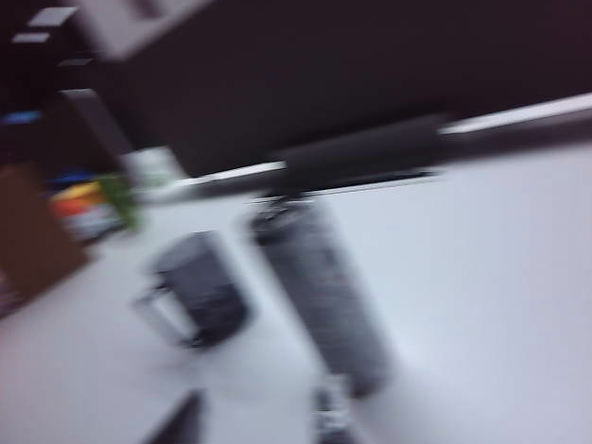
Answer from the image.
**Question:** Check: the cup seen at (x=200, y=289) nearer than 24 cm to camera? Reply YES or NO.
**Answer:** NO.

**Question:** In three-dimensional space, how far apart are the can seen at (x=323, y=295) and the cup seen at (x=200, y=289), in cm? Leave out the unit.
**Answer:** 19.1

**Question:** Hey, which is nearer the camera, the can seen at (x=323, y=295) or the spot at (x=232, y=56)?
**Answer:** can seen at (x=323, y=295)

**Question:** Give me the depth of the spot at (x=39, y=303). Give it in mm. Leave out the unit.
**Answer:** 840

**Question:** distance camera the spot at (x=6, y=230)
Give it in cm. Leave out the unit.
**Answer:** 81.4

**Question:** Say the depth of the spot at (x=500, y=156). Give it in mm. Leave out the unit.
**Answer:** 547

